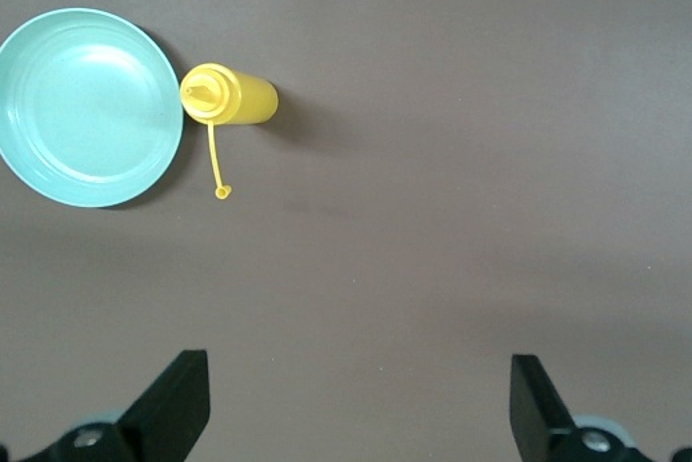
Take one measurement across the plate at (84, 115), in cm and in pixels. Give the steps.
True span ≈ 20.0 cm
Edge pixels: (84, 8), (84, 206)
Apparent span = 206 - 8 = 198 px
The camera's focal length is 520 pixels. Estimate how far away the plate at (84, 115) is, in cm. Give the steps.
Distance = focal length * true span / apparent span = 520 * 20.0 / 198 = 52.5 cm
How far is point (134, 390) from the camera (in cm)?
57.6
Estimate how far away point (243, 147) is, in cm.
54.1
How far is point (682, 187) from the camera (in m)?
0.54
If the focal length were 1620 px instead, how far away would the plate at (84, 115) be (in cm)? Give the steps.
Distance = focal length * true span / apparent span = 1620 * 20.0 / 198 = 163.6 cm
